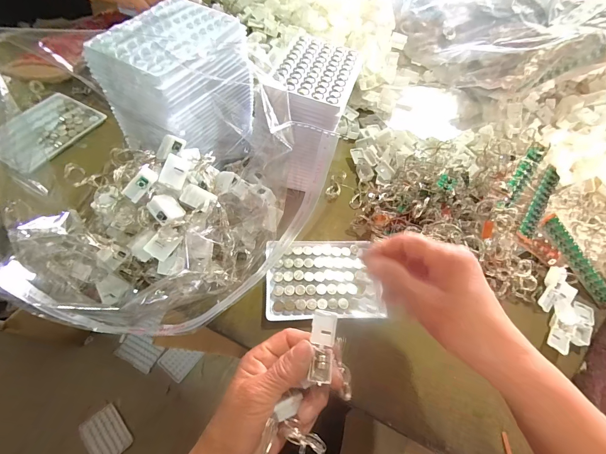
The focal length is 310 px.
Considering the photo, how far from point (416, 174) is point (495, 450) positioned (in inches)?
11.65

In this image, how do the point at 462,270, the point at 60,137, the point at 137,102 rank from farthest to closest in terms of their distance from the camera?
1. the point at 60,137
2. the point at 137,102
3. the point at 462,270

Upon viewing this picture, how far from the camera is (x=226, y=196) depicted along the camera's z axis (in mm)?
324

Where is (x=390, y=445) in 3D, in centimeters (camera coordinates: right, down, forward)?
(25.0, 62.2, 87.9)

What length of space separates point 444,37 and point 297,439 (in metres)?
0.58

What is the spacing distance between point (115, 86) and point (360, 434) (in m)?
1.00

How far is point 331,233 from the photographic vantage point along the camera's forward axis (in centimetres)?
38.9

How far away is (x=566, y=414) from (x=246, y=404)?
0.21 m

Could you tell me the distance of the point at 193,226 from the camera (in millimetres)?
261

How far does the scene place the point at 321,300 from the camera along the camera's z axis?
33.5 centimetres

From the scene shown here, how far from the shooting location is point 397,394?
30.2 centimetres

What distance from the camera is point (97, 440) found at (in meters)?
0.81

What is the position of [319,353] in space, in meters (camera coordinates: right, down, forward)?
(0.014, 0.103, 0.252)

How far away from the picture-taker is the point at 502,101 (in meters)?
0.50

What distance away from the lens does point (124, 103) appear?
30.2cm

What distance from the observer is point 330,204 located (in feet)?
1.36

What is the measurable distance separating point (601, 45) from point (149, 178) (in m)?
0.59

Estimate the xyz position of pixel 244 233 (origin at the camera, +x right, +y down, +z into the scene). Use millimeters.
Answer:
(-62, 7, 330)

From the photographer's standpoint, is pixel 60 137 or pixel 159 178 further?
pixel 60 137

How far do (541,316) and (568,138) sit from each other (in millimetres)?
264

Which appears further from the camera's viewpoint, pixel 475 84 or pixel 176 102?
pixel 475 84

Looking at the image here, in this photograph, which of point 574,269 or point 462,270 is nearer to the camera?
point 462,270

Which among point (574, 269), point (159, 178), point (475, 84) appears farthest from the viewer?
point (475, 84)
